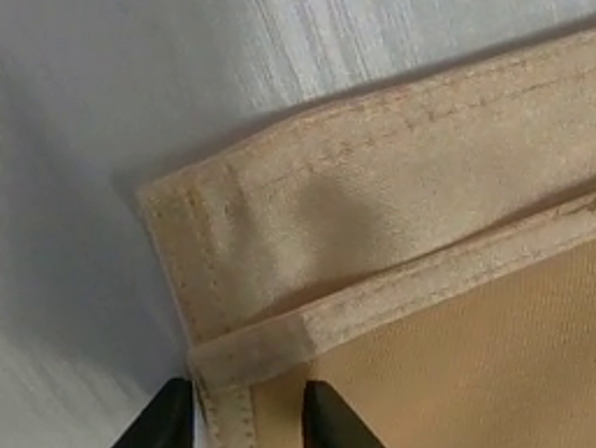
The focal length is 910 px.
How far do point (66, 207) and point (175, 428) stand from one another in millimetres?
35

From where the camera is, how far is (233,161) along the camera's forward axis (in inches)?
5.16

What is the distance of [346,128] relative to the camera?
0.132 metres

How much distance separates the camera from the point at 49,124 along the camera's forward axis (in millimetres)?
124

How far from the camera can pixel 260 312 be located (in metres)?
0.144

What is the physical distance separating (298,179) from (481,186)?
0.029 meters

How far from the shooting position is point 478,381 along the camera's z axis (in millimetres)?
161

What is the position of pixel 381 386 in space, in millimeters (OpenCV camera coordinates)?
(14, 28, 156)

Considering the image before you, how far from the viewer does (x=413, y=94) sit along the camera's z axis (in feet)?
0.431

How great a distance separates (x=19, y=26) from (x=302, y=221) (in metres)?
0.048

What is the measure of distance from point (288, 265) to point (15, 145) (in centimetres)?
4.4

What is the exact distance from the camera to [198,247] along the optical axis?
137 mm

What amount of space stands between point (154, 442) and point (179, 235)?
0.111 ft

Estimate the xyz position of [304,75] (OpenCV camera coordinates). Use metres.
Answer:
(0.001, -0.020, 0.129)

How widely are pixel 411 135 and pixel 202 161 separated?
0.100ft

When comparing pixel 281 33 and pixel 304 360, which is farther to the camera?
pixel 304 360

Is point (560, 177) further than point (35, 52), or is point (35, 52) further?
point (560, 177)

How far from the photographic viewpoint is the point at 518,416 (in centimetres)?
16.8

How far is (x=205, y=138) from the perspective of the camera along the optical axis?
12.9cm

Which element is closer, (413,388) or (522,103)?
(522,103)

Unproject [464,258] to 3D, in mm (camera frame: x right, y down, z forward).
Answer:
(27, 6, 147)
